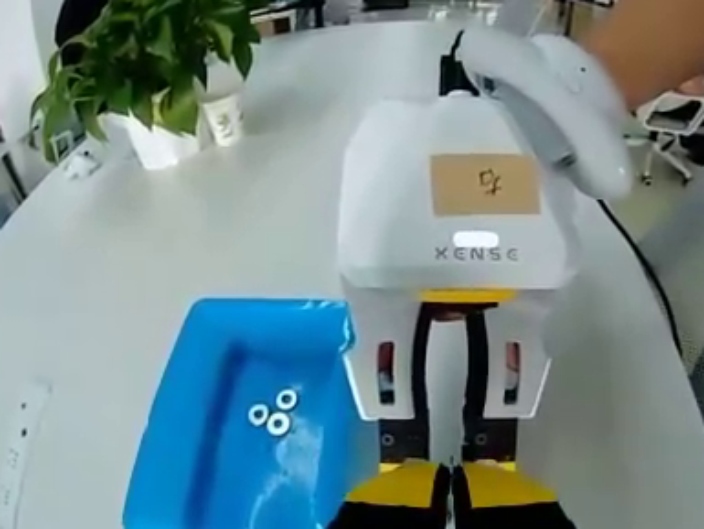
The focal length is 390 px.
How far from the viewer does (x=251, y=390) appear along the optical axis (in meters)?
0.261

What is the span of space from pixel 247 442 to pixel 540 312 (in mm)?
199

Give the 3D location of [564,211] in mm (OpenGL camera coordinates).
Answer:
(55, 15, -90)

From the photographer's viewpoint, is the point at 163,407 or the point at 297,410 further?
the point at 297,410

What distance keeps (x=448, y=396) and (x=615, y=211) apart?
1674 mm

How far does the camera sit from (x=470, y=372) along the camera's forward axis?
15.8cm

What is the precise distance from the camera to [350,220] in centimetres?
10.2

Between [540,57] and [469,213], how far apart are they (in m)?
0.045

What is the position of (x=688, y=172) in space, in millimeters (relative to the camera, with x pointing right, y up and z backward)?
(1795, 563, -1489)

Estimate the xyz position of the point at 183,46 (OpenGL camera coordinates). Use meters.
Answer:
(-0.240, 0.282, -0.421)

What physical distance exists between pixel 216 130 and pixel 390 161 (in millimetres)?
554

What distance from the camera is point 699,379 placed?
0.209 metres

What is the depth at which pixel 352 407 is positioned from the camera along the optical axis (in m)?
0.231

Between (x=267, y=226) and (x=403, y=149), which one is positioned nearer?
(x=403, y=149)

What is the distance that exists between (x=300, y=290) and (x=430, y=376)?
13.5cm

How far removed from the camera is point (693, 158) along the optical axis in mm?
1504

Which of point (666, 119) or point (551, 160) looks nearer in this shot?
point (551, 160)

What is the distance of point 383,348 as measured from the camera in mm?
157

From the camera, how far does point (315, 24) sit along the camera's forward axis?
156.0 centimetres

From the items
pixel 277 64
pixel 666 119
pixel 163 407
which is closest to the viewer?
pixel 163 407

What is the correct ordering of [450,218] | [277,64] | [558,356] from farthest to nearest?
[277,64] > [558,356] > [450,218]

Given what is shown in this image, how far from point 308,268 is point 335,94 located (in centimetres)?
47.7

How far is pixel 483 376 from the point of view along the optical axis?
15.0 cm
